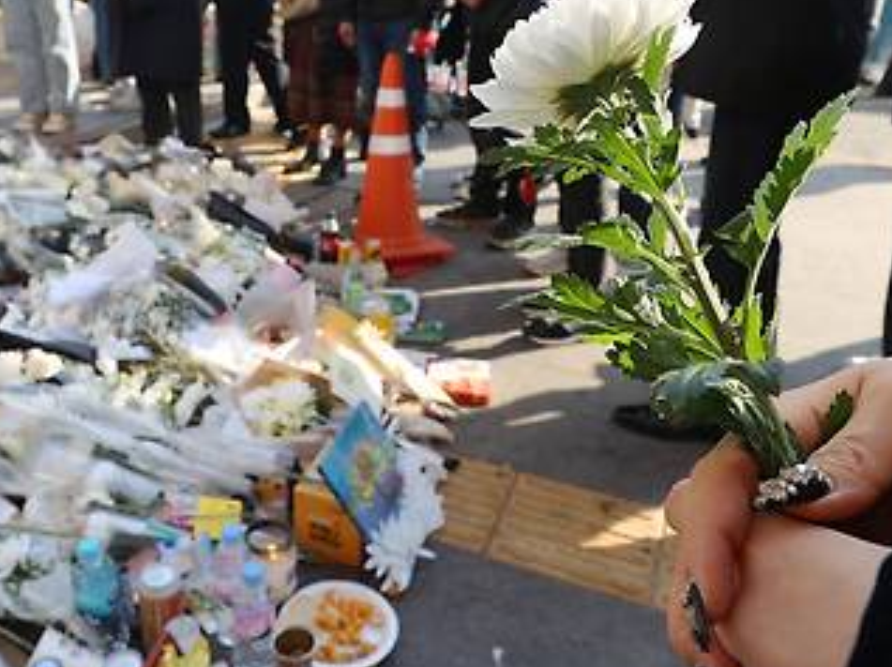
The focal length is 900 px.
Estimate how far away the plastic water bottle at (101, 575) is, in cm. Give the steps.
Edge pixels: (96, 537), (96, 625)
True span ≈ 20.3 cm
Span in pixels = 625 - 537 = 88 px
Distance from the camera = focal length · true span / span in pixels = 900 · 20.3 / 88 = 207.6 cm
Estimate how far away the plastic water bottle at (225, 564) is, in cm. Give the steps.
Edge pixels: (228, 526), (228, 605)
True span ≈ 19.0 cm
Span in pixels = 605 - 526 = 79 px
Distance from the camera = focal length · true span / span in pixels = 900 · 19.0 / 79 = 216.5 cm
